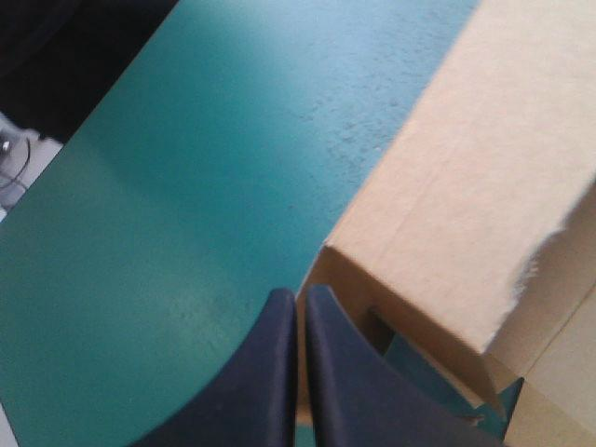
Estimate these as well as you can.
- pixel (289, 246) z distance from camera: 468 mm
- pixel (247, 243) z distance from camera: 489 mm
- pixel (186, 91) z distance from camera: 584 mm
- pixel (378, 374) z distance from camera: 76 mm
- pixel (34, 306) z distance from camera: 593 mm
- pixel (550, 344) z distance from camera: 354 mm
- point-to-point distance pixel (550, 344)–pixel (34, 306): 578 mm
